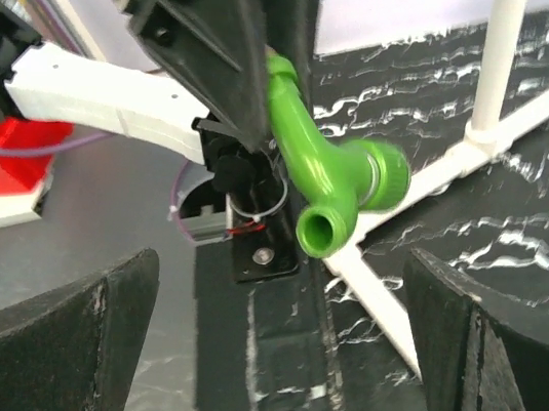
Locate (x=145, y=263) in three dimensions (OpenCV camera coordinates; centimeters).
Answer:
(-3.9, 1.8, 13.9)

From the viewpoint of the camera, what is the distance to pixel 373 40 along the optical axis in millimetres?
648

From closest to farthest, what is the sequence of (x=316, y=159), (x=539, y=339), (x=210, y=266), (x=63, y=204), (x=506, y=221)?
(x=539, y=339) < (x=316, y=159) < (x=506, y=221) < (x=210, y=266) < (x=63, y=204)

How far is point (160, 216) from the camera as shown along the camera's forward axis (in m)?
0.536

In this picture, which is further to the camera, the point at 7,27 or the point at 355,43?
the point at 355,43

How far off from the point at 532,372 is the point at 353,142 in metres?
0.156

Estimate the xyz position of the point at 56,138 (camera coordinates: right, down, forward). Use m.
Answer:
(-0.305, -0.094, 0.644)

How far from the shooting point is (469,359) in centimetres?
9.1

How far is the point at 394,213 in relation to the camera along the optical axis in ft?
1.455

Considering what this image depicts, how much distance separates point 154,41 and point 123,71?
233mm

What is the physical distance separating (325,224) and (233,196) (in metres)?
0.295

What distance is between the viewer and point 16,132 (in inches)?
22.50

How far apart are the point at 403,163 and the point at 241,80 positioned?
0.291 ft

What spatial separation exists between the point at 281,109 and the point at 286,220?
289mm

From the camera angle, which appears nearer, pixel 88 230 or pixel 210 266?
pixel 210 266

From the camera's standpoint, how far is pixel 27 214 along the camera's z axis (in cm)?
57.7

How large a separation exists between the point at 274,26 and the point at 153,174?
0.396m

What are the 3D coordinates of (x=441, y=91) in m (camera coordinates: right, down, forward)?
(0.212, -0.144, 0.549)

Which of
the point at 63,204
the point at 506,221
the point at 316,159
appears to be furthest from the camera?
the point at 63,204

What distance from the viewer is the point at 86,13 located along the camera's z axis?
2.144 feet

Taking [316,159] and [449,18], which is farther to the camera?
[449,18]

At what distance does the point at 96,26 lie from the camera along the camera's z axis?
2.192 feet

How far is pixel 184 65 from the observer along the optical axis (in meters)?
0.214
